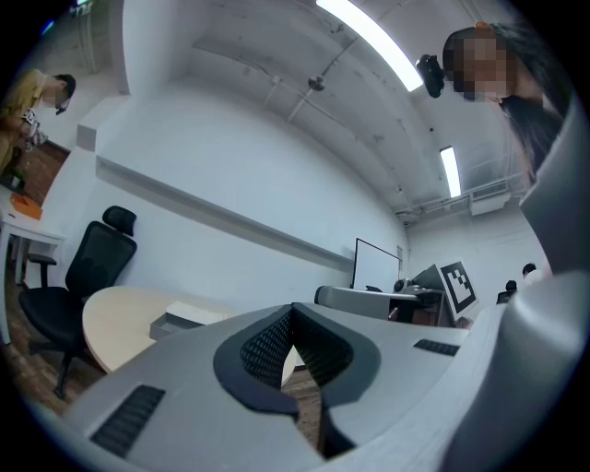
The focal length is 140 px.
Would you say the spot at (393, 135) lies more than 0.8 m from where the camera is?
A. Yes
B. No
A. Yes
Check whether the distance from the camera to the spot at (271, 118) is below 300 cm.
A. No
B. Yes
B. Yes
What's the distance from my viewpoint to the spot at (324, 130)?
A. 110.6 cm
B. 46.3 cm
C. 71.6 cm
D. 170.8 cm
D. 170.8 cm
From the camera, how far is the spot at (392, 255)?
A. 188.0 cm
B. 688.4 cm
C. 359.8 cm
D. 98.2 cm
A. 188.0 cm
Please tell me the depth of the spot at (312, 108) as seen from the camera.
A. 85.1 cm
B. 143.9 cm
B. 143.9 cm
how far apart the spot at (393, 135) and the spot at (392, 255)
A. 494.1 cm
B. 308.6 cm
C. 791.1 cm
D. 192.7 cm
D. 192.7 cm
